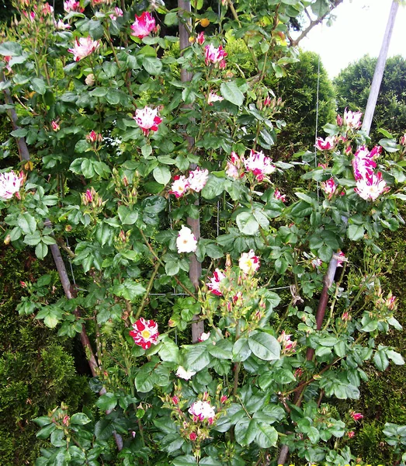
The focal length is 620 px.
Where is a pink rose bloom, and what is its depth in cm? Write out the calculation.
Position in the image: (371, 186)
Edges: (355, 191), (385, 182)
Apparent span = sqrt((385 - 355)**2 + (191 - 182)**2) = 31 px
Actual span ~ 7.0 cm
Depth = focal length * actual span / apparent span = 620 * 7.0 / 31 = 140.0 cm
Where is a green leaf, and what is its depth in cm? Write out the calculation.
Position in the image: (129, 290)
Edges: (112, 290), (145, 290)
Apparent span = 145 - 112 = 33 px
Actual span ~ 7.6 cm
Depth = focal length * actual span / apparent span = 620 * 7.6 / 33 = 142.8 cm
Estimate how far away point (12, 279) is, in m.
1.757
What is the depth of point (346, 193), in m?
1.409
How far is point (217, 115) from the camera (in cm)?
149.2
